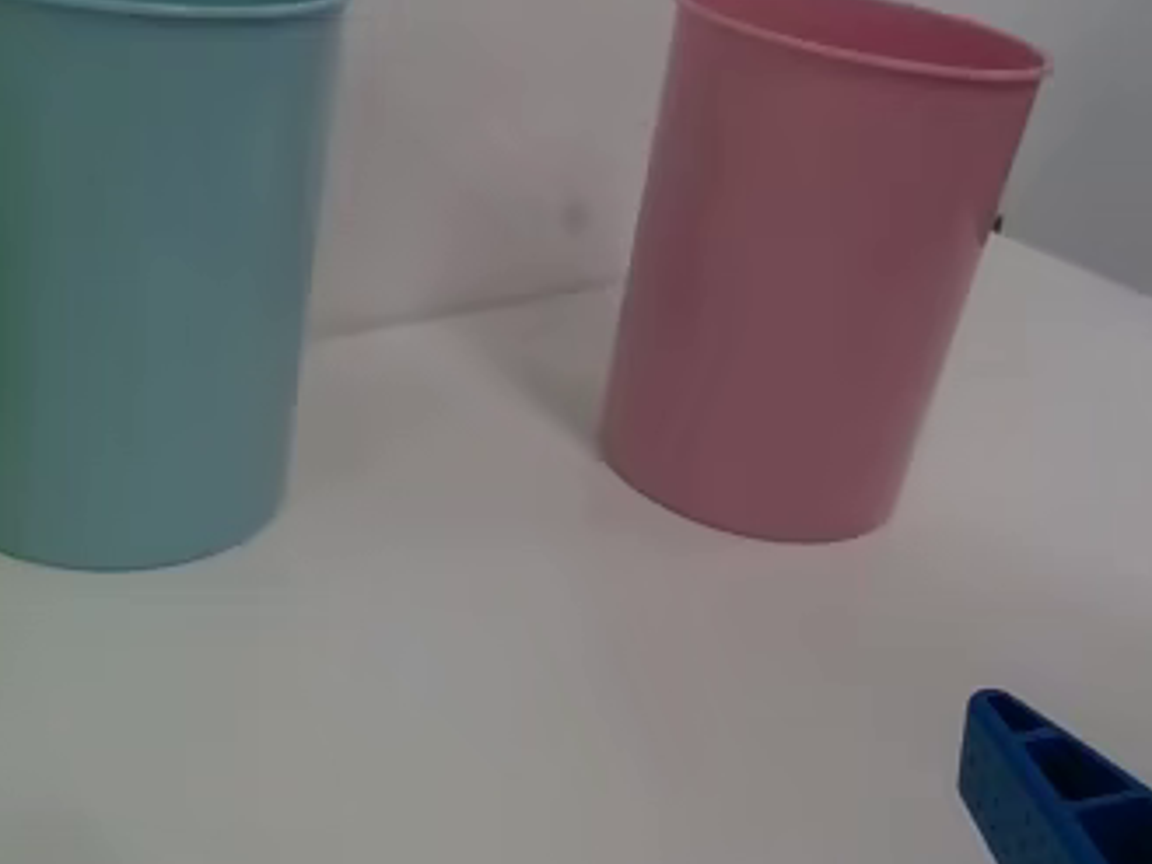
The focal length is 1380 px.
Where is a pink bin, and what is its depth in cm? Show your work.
Position in the image: (814, 260)
Edge pixels: (634, 228), (965, 302)
Span in the image = sqrt((965 - 634)**2 + (302 - 228)**2) = 339 px
Actual span ~ 15.0 cm
Depth = focal length * actual span / span in the image = 1380 * 15.0 / 339 = 61.1 cm
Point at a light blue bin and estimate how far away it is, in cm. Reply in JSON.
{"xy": [117, 236], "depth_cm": 47.8}
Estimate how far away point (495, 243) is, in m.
0.79
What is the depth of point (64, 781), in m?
0.43
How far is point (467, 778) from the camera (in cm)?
45.7
